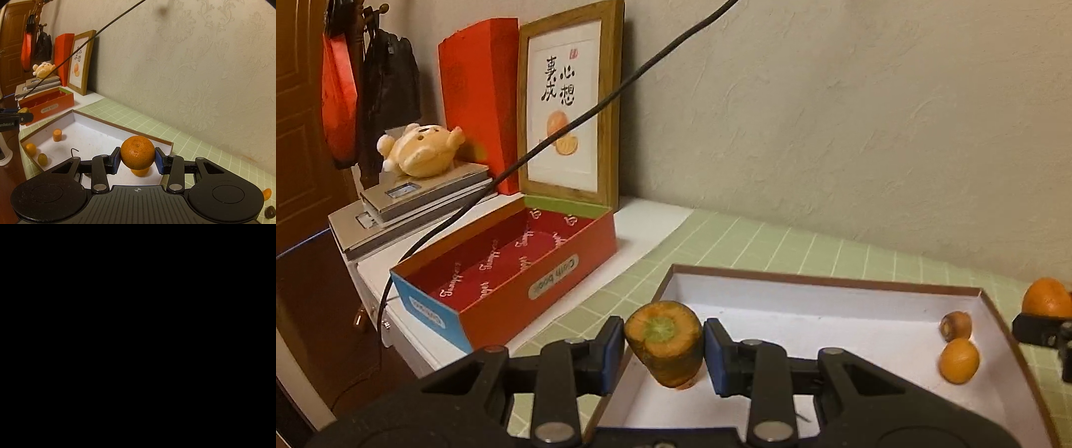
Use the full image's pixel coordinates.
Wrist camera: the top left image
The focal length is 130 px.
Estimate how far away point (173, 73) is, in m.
0.40
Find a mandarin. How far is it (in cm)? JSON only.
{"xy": [138, 151], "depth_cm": 12.1}
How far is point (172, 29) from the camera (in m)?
0.33
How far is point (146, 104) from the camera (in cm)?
50.9
